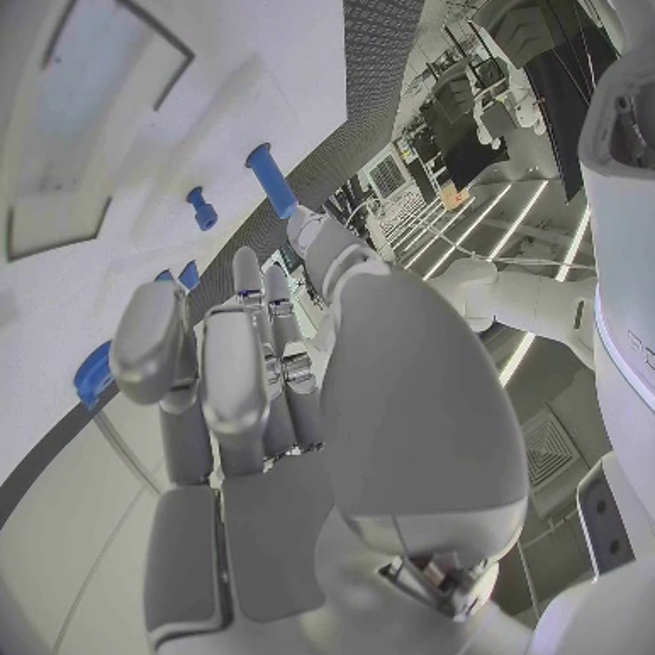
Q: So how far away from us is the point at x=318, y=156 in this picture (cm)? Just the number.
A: 25.8
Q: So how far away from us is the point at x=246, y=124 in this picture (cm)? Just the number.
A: 10.5
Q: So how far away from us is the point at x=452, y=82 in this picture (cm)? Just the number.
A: 120.8
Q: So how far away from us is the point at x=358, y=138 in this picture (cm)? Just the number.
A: 29.6
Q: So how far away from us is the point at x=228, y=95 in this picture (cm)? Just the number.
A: 7.7
